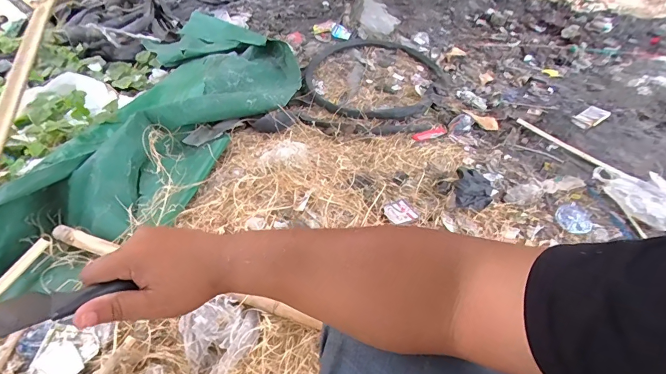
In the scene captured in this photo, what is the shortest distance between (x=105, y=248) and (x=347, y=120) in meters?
0.759

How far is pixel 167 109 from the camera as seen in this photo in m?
1.123

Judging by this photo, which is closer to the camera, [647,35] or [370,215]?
[370,215]

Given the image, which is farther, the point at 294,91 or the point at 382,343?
the point at 294,91

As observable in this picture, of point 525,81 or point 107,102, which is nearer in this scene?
point 107,102

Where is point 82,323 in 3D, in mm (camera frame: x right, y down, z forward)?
(-196, 107, 305)

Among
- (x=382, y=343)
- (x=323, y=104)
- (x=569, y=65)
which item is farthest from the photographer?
(x=569, y=65)

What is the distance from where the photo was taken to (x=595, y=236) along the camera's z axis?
100.4 centimetres

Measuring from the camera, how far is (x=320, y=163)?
1.044 meters

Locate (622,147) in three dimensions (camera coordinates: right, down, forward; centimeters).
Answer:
(91.0, -12.3, 122.6)

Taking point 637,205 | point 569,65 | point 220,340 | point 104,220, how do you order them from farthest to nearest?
1. point 569,65
2. point 637,205
3. point 104,220
4. point 220,340

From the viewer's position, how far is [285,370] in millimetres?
708

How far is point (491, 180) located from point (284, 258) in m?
0.918

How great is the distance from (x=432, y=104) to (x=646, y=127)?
28.51 inches

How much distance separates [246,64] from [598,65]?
1.540 metres

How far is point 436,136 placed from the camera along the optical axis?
1.253 meters

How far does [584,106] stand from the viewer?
1447 mm

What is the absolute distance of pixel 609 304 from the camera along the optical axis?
23.1cm

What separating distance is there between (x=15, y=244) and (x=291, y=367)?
69.1 centimetres

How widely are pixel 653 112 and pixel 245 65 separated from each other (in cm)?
148.0

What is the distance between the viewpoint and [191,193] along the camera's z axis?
996mm

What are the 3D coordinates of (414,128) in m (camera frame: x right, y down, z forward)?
(0.261, -0.187, 1.257)

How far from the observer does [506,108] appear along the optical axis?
4.678ft
